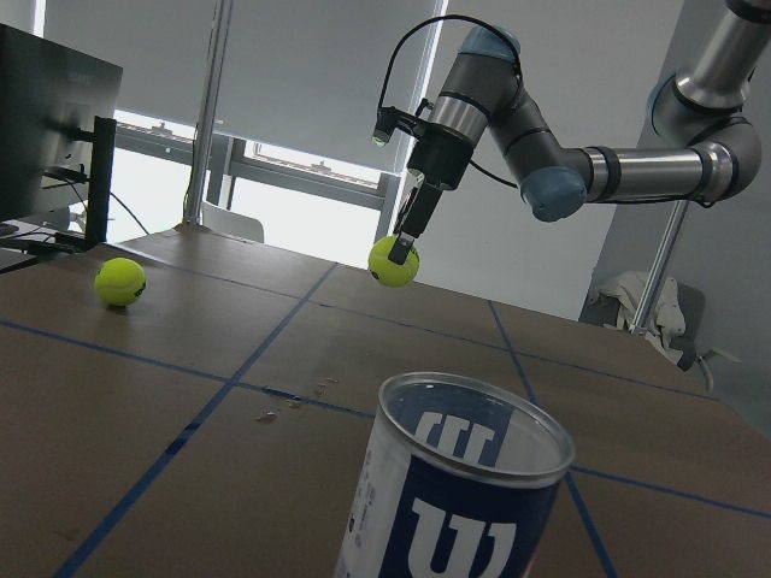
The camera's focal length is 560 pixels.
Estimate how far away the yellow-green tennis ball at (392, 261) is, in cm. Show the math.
Real size ≈ 6.6 cm
Opposite edges: (371, 249), (415, 276)
Apparent size = √((415 - 371)² + (276 - 249)²) = 52 px
Depth = focal length × real size / apparent size = 560 × 6.6 / 52 = 71.1 cm
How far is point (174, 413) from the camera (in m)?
0.562
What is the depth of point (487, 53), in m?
0.676
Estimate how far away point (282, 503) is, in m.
0.468
